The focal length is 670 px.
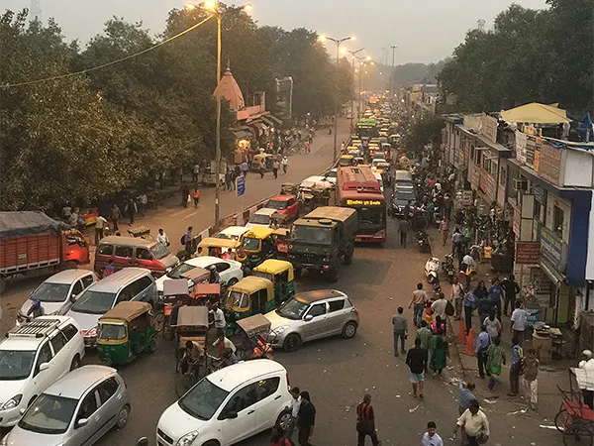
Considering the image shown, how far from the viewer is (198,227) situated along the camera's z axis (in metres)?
32.8

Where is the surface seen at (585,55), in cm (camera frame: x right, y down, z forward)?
(1500, -867, 3475)

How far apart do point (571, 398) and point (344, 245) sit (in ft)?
40.1

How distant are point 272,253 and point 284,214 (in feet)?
21.4

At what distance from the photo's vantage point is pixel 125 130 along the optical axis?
32938 millimetres

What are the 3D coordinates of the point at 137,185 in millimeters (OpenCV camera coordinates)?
(-9096, -2112, 38031)

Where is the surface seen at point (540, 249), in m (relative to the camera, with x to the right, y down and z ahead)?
(6.91, 0.75, 19.02)

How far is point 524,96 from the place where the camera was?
4106 cm

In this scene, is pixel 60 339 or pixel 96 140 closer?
pixel 60 339

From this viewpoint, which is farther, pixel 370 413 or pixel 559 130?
pixel 559 130

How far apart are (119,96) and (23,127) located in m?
11.0

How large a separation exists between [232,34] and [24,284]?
41.4m

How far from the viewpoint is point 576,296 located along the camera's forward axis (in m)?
16.9

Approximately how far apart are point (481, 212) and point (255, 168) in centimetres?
2685

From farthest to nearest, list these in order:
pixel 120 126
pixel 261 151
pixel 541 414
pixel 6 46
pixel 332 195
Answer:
pixel 261 151, pixel 332 195, pixel 120 126, pixel 6 46, pixel 541 414

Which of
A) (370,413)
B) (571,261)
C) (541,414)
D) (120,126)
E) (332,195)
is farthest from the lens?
(332,195)

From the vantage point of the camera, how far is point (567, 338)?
17078 millimetres

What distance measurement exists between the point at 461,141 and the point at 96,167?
21.9 metres

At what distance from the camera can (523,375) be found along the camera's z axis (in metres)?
14.4

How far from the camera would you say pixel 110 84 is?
120 feet

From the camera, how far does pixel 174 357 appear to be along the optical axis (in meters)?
16.4

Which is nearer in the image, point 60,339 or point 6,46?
point 60,339

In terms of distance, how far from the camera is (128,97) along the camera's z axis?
36.7 m
